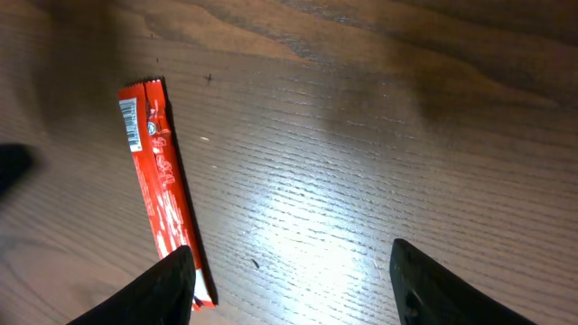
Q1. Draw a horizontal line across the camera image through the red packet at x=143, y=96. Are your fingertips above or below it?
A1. Below.

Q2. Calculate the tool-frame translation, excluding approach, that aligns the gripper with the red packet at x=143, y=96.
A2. 3.4 inches left, 1.3 inches up.

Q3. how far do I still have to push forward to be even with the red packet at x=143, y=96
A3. 4.1 inches forward.

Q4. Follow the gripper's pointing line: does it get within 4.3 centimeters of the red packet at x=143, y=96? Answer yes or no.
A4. No.

